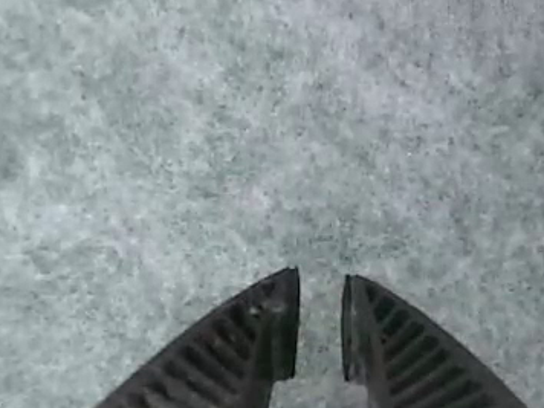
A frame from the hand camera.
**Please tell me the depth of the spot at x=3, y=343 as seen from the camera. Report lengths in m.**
I'd say 0.198 metres.

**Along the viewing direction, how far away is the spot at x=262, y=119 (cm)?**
Around 20.4 centimetres.

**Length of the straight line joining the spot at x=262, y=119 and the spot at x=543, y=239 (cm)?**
Roughly 9.4 centimetres in a straight line.

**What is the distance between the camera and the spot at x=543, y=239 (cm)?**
Roughly 20.9 centimetres.

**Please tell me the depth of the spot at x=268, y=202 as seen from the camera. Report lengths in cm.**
The depth is 20.3 centimetres.

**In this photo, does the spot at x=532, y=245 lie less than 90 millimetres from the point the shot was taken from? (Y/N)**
N

